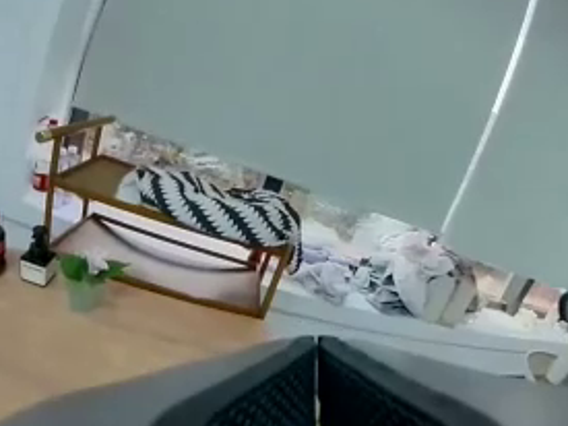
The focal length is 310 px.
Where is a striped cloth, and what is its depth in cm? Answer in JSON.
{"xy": [257, 220], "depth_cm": 77.5}
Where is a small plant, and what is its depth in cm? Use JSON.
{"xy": [91, 267], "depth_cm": 57.3}
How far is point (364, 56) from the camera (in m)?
1.184
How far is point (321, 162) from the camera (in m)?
1.262
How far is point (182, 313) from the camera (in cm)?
73.6
